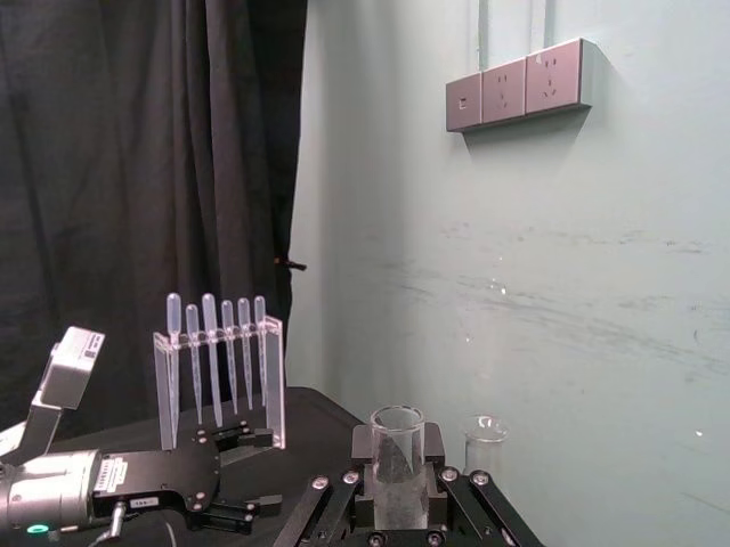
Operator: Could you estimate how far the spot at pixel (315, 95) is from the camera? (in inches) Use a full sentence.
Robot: The camera sees the spot at pixel (315, 95) at a depth of 50.3in.
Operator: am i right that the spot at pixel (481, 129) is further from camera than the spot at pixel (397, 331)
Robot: no
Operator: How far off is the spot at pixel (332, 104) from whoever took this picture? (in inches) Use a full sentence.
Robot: The spot at pixel (332, 104) lies at roughly 47.8in from the camera.
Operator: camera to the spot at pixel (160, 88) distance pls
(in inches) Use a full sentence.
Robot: From the viewpoint of this photo, the spot at pixel (160, 88) is 40.7in away.
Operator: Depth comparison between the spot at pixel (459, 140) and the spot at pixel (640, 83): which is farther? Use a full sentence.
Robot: Of the spot at pixel (459, 140) and the spot at pixel (640, 83), the more distant from the viewpoint is the spot at pixel (459, 140).
